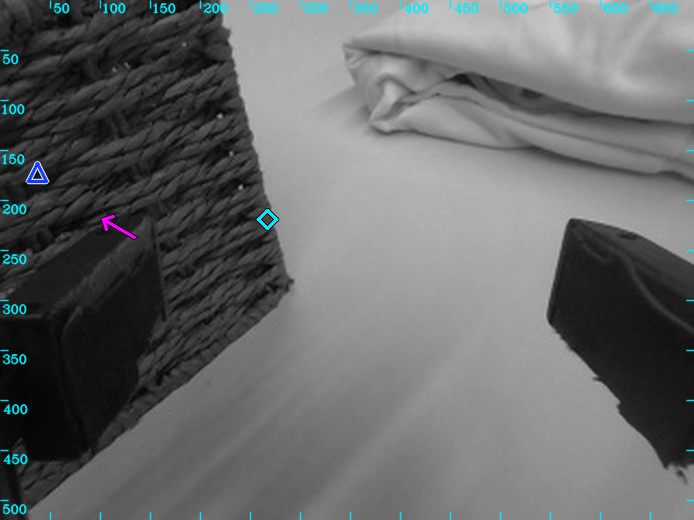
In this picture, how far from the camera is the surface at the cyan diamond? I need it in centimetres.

Close to 15.2cm.

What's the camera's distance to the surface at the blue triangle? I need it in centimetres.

Around 9.3cm.

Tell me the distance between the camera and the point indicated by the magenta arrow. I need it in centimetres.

Roughly 10.9cm from the viewpoint.

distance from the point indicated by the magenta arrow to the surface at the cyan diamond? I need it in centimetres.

Roughly 5.4cm in a straight line.

